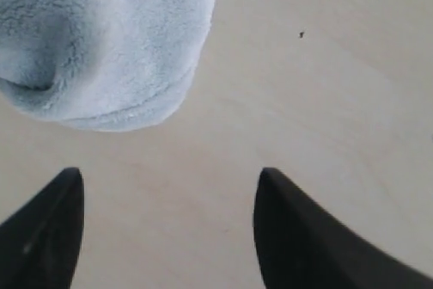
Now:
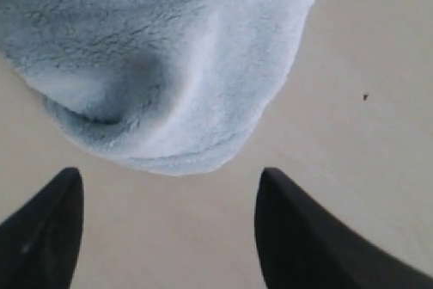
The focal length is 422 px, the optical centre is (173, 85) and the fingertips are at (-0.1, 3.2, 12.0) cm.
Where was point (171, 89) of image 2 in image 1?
[84, 44]
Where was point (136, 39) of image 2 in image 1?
[40, 1]
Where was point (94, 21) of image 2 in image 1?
out of view
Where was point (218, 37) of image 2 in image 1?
out of view
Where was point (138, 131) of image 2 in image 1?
[66, 90]
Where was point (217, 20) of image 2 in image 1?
out of view
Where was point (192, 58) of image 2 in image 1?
[99, 12]
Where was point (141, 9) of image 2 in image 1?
out of view
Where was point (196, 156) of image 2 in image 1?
[137, 110]
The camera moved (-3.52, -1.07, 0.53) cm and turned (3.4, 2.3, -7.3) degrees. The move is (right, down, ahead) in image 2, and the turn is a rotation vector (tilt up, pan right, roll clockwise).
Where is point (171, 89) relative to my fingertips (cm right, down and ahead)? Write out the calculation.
Match in image 1: (84, 44)
Lens distortion: small
With the camera's turn undone = (84, 44) rotated by (-3.4, -2.3, 7.3) degrees = (71, 57)
Parallax in x = 71 - 171 = -100 px
Pixels from centre = 71 - 173 = -102 px
Depth = (focal length · move right - pixels from centre · move ahead) / parallax = (422 · (-3.52) - (-102) · 0.53) / (-100) = (-1485.44 - (-54.06)) / (-100) = -1431.38 / (-100) = 14.3 cm
Right of the camera = (x - centre x) · depth / focal length = (171 - 173) · 14.3 / 422 = -0.1 cm
Down from the camera = (y - centre y) · depth / focal length = (89 - 85) · 14.3 / 422 = 0.1 cm
From the fingertips = (right, down, depth) - fingertips = (-0.1, 0.1, 14.3) - (-0.1, 3.2, 12.0) = (0.0, -3.1, 2.3) cm
If I closed now, would that point be between the fingertips? no
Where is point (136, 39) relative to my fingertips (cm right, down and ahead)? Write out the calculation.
Match in image 1: (40, 1)
Lens distortion: small
With the camera's turn undone = (40, 1) rotated by (-3.4, -2.3, 7.3) degrees = (33, 9)
Parallax in x = 33 - 136 = -103 px
Pixels from centre = 33 - 173 = -140 px
Depth = (focal length · move right - pixels from centre · move ahead) / parallax = (422 · (-3.52) - (-140) · 0.53) / (-103) = (-1485.44 - (-74.2)) / (-103) = -1411.24 / (-103) = 13.7 cm
Right of the camera = (x - centre x) · depth / focal length = (136 - 173) · 13.7 / 422 = -1.2 cm
Down from the camera = (y - centre y) · depth / focal length = (39 - 85) · 13.7 / 422 = -1.5 cm
From the fingertips = (right, down, depth) - fingertips = (-1.2, -1.5, 13.7) - (-0.1, 3.2, 12.0) = (-1.1, -4.7, 1.7) cm
If I closed now, would that point be between the fingertips? no
